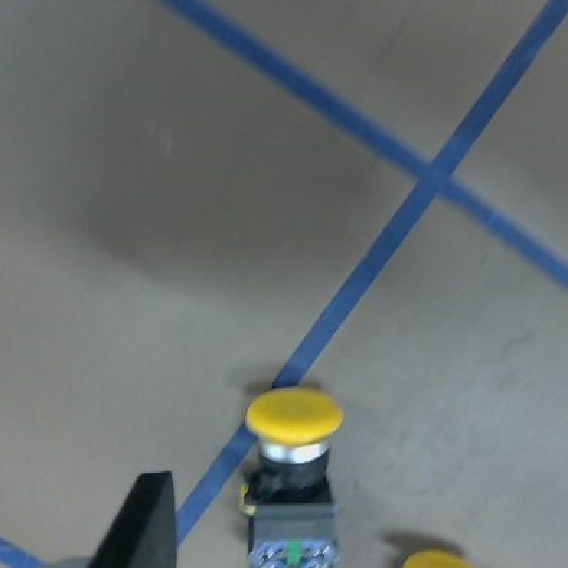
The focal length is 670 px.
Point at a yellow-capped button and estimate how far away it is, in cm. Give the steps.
Pixel: (299, 415)
Opposite edges: (247, 417), (342, 417)
Apparent size = 342 - 247 = 95 px
Real size: about 3.9 cm
Distance from the camera = focal length * real size / apparent size = 670 * 3.9 / 95 = 27.5 cm
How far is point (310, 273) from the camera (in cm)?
26.9
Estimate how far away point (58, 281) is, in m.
0.263
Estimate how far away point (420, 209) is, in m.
0.268
